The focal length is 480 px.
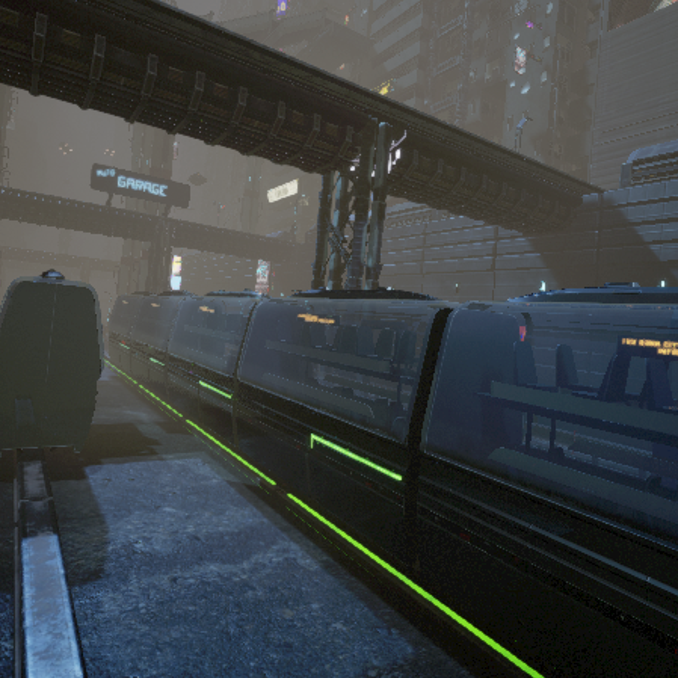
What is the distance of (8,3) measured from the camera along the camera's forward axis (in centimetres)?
1088

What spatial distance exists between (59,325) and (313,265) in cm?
971

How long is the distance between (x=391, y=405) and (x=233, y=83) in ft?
34.9

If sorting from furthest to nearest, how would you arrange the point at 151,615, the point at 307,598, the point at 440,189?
1. the point at 440,189
2. the point at 307,598
3. the point at 151,615

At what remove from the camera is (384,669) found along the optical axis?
26.5ft

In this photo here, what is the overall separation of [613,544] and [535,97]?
146ft

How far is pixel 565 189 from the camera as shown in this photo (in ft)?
77.9

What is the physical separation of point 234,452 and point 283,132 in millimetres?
11497

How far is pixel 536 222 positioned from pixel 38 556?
933 inches

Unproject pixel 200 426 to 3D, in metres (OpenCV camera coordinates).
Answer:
(-6.15, 3.81, 21.37)

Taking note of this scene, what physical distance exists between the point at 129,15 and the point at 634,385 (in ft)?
78.9

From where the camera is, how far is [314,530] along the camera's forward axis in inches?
507

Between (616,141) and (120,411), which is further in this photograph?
(616,141)

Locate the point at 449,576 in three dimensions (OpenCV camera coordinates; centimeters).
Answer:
(182, 392, 840)

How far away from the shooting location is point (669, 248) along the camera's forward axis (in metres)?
21.4

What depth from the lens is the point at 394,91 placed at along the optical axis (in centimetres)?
5218

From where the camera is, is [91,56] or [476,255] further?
[476,255]

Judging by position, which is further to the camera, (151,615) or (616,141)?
(616,141)

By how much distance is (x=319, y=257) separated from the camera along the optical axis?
777 inches

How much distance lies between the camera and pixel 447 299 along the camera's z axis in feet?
105

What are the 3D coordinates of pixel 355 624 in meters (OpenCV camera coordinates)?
(0.28, 5.16, 9.15)

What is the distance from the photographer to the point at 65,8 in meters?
11.2

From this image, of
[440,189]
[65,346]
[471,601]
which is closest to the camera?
[471,601]
